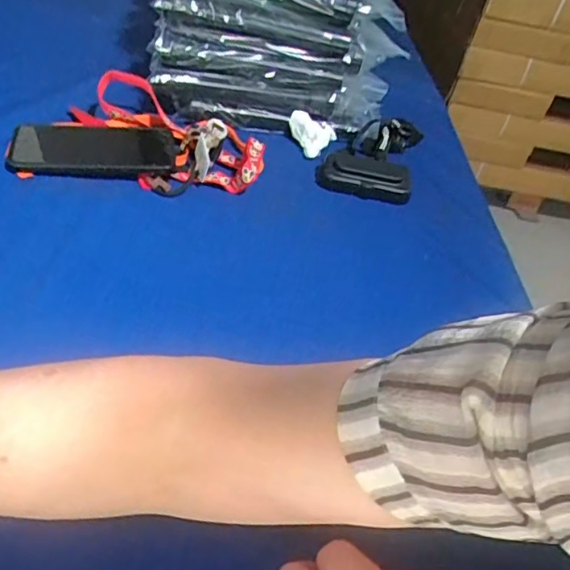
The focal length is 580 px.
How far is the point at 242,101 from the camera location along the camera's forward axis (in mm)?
776

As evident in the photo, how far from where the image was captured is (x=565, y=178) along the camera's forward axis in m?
2.501

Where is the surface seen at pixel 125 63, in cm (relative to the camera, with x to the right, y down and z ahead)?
(-23.4, -32.7, 86.1)

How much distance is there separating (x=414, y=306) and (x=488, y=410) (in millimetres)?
481

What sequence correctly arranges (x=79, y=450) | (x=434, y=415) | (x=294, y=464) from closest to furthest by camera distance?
(x=434, y=415) < (x=294, y=464) < (x=79, y=450)

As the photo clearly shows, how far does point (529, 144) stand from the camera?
2342 mm

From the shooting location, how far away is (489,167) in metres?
2.271

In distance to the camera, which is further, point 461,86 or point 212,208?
point 461,86

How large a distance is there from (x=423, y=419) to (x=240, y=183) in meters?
0.456

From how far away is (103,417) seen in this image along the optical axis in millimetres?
319

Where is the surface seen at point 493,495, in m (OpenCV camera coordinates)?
(0.088, 0.089, 0.246)

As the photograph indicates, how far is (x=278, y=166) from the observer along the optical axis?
29.02 inches

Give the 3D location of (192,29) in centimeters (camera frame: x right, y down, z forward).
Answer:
(-11.7, -32.1, 73.4)

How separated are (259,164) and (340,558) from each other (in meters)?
0.478

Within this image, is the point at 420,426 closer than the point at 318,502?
Yes

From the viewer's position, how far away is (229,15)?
2.408 ft

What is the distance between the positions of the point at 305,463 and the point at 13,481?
163mm

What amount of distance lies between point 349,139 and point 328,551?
0.602 metres

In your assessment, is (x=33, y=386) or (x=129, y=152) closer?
(x=33, y=386)

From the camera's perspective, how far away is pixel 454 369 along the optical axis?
0.258 meters

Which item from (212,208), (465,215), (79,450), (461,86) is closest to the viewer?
(79,450)

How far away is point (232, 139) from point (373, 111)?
0.221m

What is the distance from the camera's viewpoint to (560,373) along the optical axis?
0.224 metres
